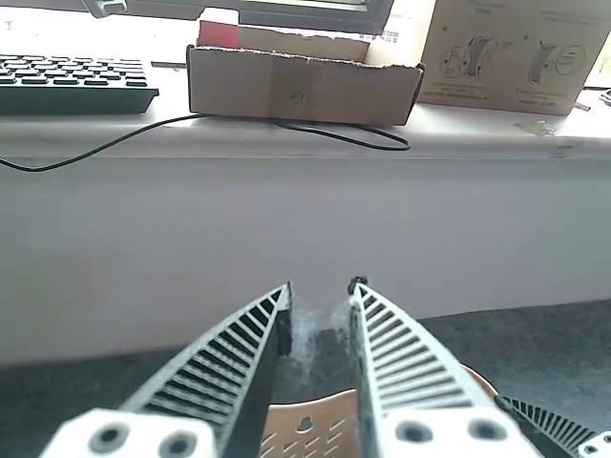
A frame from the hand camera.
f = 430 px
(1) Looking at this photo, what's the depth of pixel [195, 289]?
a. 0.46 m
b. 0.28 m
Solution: a.
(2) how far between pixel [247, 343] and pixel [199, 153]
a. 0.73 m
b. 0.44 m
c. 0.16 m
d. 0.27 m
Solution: d.
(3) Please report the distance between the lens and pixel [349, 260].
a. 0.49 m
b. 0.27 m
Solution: a.
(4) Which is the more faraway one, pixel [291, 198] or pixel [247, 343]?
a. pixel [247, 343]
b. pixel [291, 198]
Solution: b.
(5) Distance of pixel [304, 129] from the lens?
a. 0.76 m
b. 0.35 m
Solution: b.
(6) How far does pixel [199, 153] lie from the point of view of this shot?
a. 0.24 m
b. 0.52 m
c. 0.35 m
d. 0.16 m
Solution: c.
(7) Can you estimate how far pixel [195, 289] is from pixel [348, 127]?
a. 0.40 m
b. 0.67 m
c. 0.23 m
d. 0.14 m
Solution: c.
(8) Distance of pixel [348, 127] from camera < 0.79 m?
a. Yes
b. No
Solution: a.
